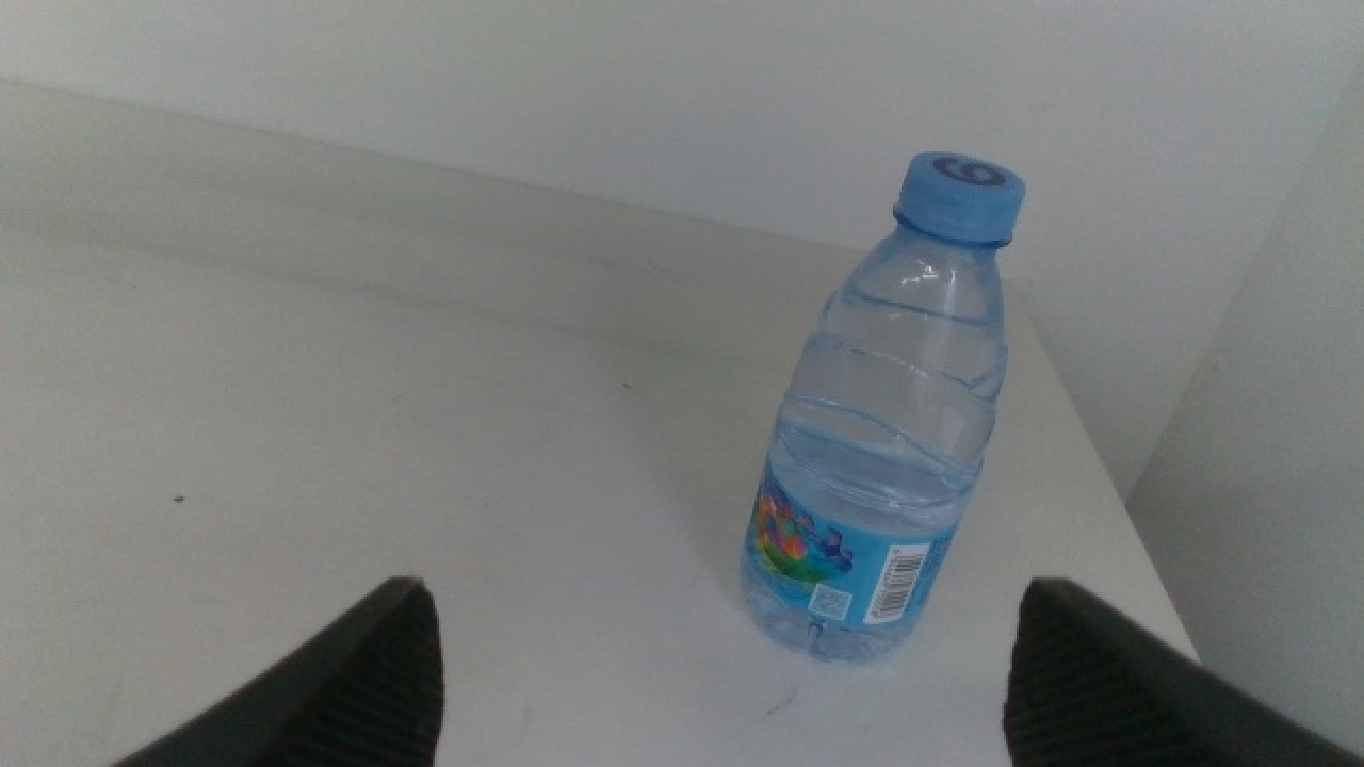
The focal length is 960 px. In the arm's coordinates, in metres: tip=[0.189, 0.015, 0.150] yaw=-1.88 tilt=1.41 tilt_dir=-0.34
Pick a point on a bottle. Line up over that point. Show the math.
Bottle: at (883, 427)
Spot straight below the gripper: below the picture
Error right in the picture ≈ 0.058 m
Error up in the picture ≈ 0.138 m
Picture right, in the arm's axes = (cos(yaw), sin(yaw)) = (cos(-1.88), sin(-1.88)) = (-0.304, -0.953)
Picture up, in the arm's axes = (-sin(yaw), cos(yaw)) = (0.953, -0.304)
Move = error right × picture right + error up × picture up = 0.058 × (-0.304, -0.953) + 0.138 × (0.953, -0.304) = (0.114, -0.097) m
New position = tip + move = (0.189, 0.015) + (0.114, -0.097) = (0.303, -0.082) m
Distance to move = √(0.114² + (-0.097)²) = 0.150 m
Lined up before moving (within 0.02 m)? 0.150 ≥ 0.02, so no
